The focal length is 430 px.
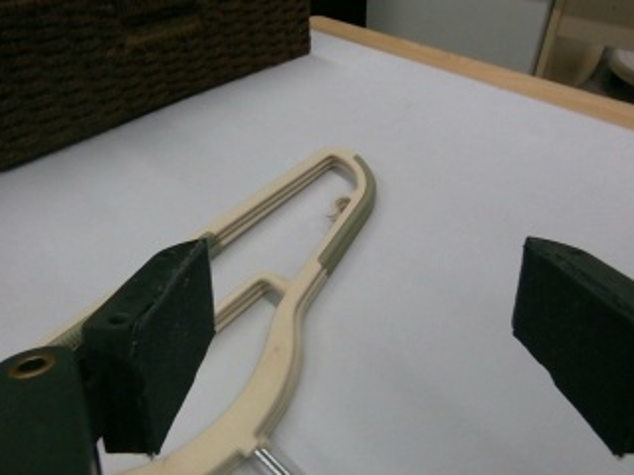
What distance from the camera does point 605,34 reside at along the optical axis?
1.226m

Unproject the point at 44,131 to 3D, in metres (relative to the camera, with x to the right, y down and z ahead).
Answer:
(-0.245, -0.096, 0.391)

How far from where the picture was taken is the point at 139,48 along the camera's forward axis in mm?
409

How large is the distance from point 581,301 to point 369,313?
0.177 meters

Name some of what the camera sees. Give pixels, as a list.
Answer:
- hanger [343,216]

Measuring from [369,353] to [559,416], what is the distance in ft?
0.311

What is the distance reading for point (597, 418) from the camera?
0.076 meters

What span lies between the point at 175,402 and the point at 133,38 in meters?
0.415

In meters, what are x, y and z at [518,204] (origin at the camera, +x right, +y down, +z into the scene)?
(0.148, -0.024, 0.312)

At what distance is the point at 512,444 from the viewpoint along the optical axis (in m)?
0.193

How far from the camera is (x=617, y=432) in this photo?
0.234 ft

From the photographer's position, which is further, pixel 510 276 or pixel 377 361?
pixel 510 276

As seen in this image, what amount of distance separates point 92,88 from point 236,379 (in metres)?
0.320

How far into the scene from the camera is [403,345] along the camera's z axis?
23.5cm

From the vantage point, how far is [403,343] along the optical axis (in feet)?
0.772

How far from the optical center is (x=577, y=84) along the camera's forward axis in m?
1.650

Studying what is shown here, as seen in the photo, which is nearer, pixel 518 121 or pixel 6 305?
pixel 6 305

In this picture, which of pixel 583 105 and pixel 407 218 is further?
pixel 583 105
